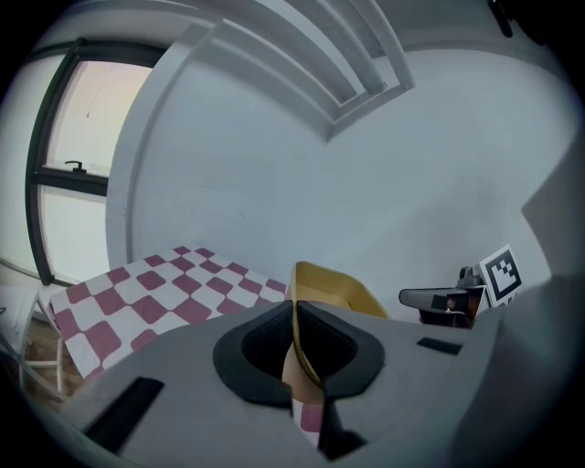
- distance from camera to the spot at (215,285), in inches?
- 15.9 in
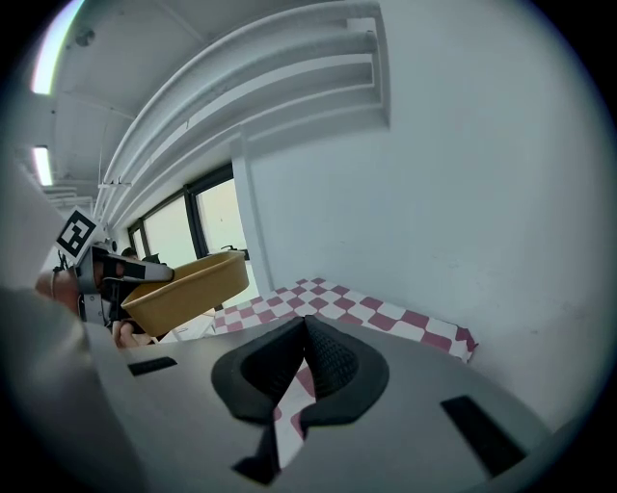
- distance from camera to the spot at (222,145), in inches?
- 33.6 in
